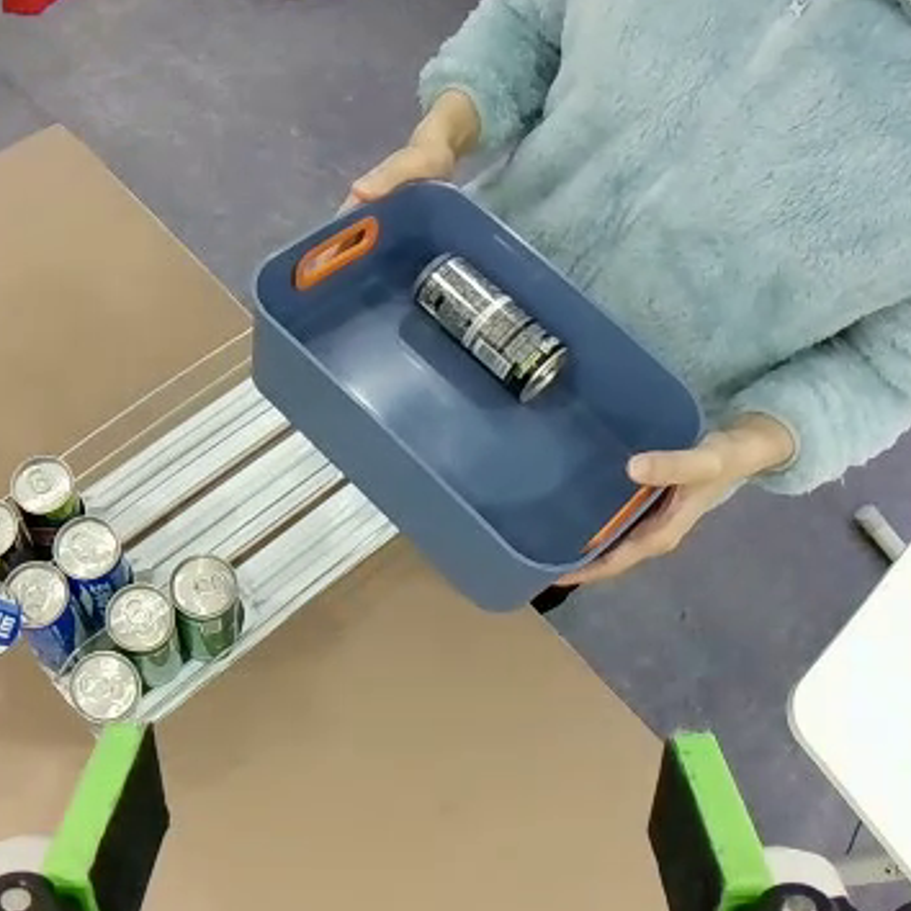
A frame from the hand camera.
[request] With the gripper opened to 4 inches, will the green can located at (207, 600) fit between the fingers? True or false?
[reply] True.
